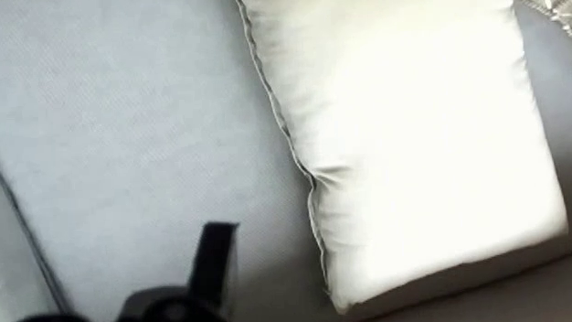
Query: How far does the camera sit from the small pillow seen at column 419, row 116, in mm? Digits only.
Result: 648
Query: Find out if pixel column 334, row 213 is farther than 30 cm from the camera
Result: Yes
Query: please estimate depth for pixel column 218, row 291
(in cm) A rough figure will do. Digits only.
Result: 13
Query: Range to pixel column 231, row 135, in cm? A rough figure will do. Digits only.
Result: 75
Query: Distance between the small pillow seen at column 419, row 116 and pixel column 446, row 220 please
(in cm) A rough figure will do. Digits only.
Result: 12
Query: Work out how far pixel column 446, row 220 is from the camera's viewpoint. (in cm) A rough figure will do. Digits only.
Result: 69
